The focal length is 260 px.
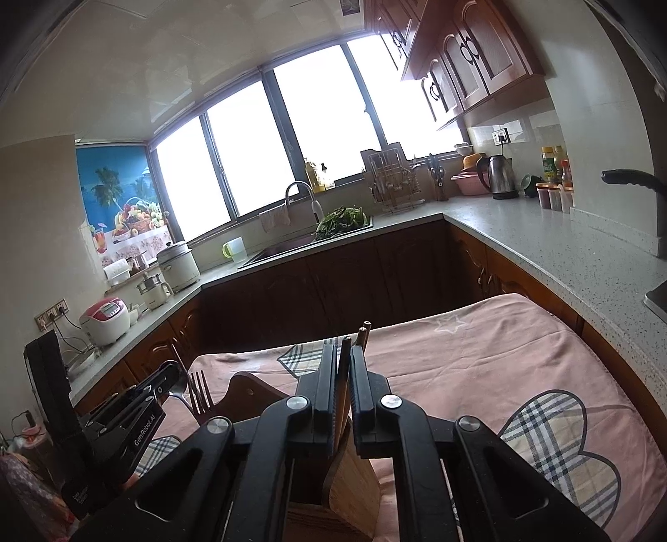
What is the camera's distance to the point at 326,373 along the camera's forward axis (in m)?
0.099

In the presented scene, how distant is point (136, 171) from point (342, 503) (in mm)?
2672

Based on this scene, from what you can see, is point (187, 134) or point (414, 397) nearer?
point (414, 397)

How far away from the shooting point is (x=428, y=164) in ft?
4.549

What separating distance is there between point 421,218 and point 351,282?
480 mm

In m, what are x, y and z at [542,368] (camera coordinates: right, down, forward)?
(0.277, 0.112, 0.253)

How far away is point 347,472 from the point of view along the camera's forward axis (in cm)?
14.1

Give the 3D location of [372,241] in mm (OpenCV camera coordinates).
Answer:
(158, -213, 1214)

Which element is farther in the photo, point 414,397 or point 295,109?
point 295,109

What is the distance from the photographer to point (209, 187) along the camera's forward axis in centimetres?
195.2

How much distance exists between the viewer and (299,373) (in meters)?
0.455

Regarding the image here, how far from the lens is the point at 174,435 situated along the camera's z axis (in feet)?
1.150

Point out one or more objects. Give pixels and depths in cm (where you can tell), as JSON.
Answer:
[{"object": "holder", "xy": [250, 389], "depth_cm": 17.7}, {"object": "pan handle", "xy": [633, 179]}, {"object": "chopstick", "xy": [345, 367]}]

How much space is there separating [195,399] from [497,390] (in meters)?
0.353

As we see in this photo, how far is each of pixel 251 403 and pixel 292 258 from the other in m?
1.155

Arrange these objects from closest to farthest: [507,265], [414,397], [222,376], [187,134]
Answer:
[414,397]
[222,376]
[507,265]
[187,134]

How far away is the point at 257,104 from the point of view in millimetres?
1641

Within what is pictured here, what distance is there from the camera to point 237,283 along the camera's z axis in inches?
54.93
